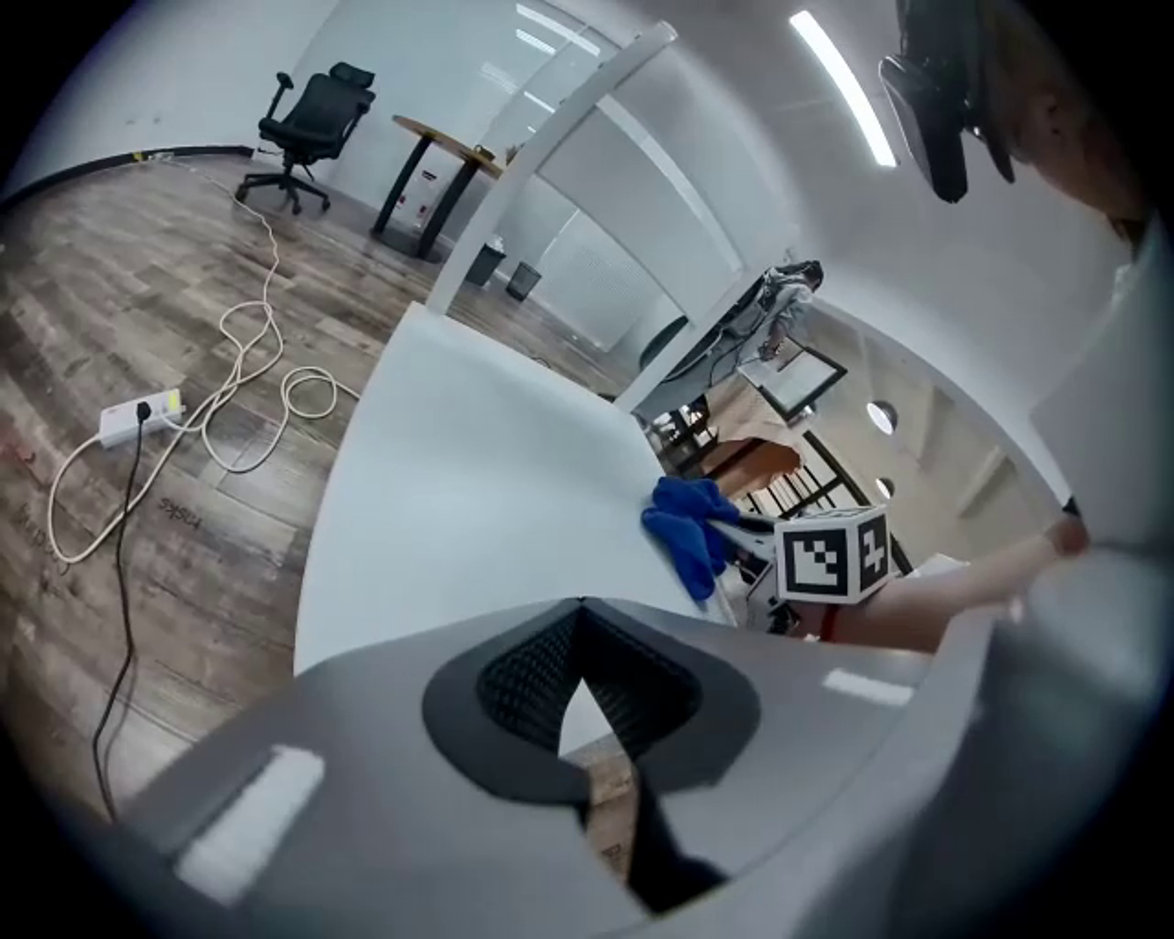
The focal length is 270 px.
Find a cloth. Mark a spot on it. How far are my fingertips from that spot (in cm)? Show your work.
Where the fingertips would meet: at (596, 588), depth ~ 11.0 cm
Cloth: at (683, 503), depth ~ 31.9 cm
Ahead = object depth - fingertip depth = 31.9 - 11.0 = 20.9 cm
Right of the fingertips ~ 12.0 cm
Down from the fingertips ~ -0.2 cm
Straight-line distance = sqrt(ahead**2 + right**2 + down**2) = sqrt(20.9**2 + 12.0**2 + (-0.2)**2) = 24.1 cm
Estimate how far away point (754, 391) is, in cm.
143.4
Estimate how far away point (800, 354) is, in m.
1.439
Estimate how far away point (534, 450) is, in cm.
24.7
